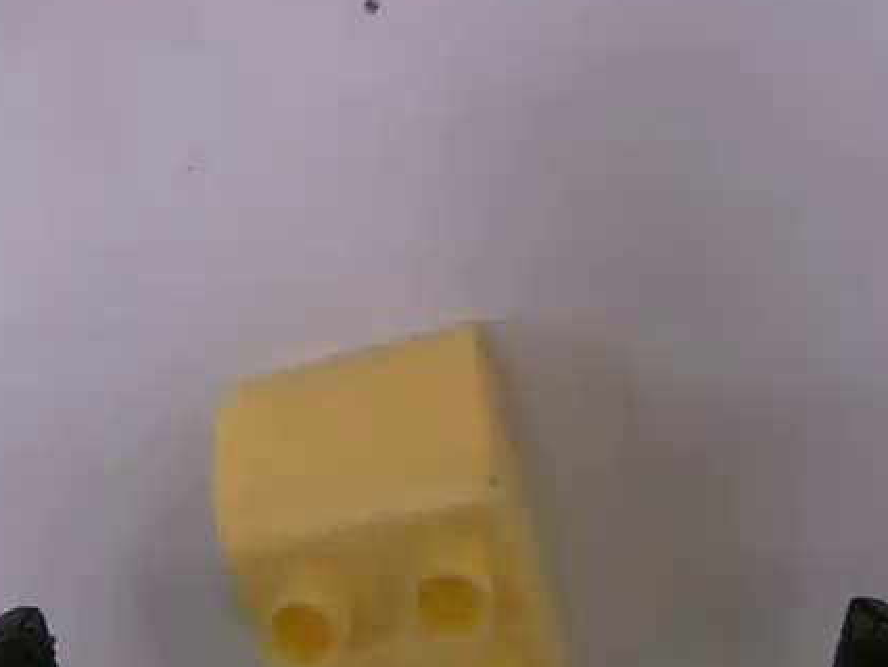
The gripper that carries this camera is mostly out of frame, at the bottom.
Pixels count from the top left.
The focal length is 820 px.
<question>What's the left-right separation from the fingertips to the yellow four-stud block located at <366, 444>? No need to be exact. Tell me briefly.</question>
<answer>1 cm left.</answer>
